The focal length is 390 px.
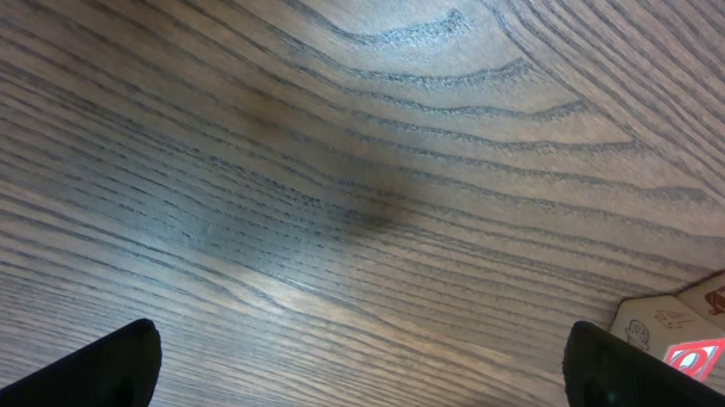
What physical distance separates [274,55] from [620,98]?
0.430 feet

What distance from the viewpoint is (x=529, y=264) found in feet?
0.60

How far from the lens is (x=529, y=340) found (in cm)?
20.6

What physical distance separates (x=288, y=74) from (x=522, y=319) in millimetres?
162

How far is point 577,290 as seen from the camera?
194mm

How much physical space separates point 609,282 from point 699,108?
0.287ft

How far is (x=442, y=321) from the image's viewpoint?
19.0cm

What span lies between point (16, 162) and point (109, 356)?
95mm

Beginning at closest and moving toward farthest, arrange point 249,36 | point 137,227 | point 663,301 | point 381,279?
point 249,36 < point 137,227 < point 381,279 < point 663,301

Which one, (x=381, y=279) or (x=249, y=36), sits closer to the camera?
(x=249, y=36)

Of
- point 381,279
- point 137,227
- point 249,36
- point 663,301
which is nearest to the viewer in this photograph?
point 249,36

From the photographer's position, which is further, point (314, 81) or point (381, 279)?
point (381, 279)

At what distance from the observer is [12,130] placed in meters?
0.12

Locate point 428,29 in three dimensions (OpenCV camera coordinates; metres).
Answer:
(0.022, -0.058, 0.129)

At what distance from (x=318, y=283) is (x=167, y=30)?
0.11 m

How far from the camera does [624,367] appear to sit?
74mm

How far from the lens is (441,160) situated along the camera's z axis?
151 millimetres

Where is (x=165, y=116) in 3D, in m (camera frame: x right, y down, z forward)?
(-0.066, -0.029, 0.128)

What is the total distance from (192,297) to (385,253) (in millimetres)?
83

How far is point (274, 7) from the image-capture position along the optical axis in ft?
0.39

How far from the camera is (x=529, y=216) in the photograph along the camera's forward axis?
0.17 meters

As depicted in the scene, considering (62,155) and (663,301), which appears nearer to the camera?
(62,155)

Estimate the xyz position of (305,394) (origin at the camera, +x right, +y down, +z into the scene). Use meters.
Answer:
(-0.029, 0.098, 0.198)
